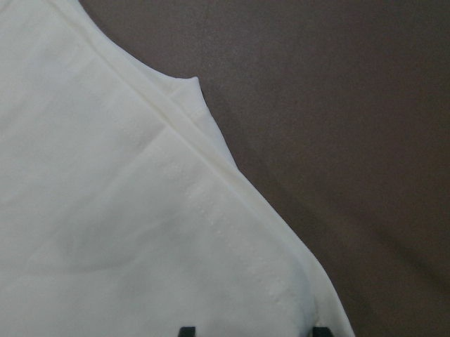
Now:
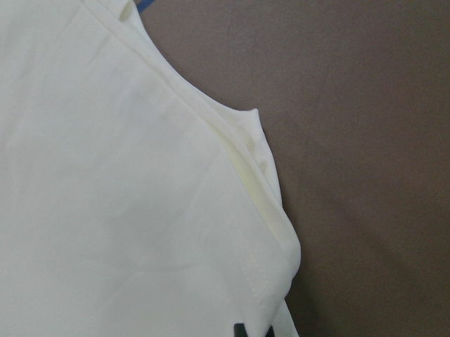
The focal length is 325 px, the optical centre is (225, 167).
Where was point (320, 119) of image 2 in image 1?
[289, 107]
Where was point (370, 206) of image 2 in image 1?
[370, 250]
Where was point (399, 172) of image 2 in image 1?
[416, 193]
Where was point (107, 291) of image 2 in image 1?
out of view
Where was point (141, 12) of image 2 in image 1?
out of view
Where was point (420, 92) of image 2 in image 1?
[440, 69]
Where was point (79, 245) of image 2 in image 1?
out of view
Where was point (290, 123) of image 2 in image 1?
[241, 113]
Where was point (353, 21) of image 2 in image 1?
out of view
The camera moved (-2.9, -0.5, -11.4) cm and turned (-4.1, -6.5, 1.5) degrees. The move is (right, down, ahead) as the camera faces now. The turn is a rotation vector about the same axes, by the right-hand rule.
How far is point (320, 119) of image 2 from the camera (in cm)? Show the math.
Match in image 1: (289, 107)
Lens distortion: small
Without the rotation = (289, 107) rotated by (4.1, 6.5, -1.5) degrees = (328, 78)
Parallax in y = 78 - 119 = -41 px
Pixels from centre = 78 - 167 = -89 px
Depth = (focal length · move down - pixels from centre · move ahead) / parallax = (325 · (-0.5) - (-89) · (-11.4)) / (-41) = (-162.5 - 1014.6) / (-41) = -1177.1 / (-41) = 28.7 cm
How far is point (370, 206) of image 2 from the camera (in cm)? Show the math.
Match in image 1: (370, 250)
Lens distortion: small
Without the rotation = (370, 250) rotated by (4.1, 6.5, -1.5) degrees = (416, 225)
Parallax in x = 416 - 370 = 46 px
Pixels from centre = 416 - 225 = 191 px
Depth = (focal length · move right - pixels from centre · move ahead) / parallax = (325 · (-2.9) - 191 · (-11.4)) / 46 = (-942.5 - (-2177.4)) / 46 = 1234.9 / 46 = 26.8 cm
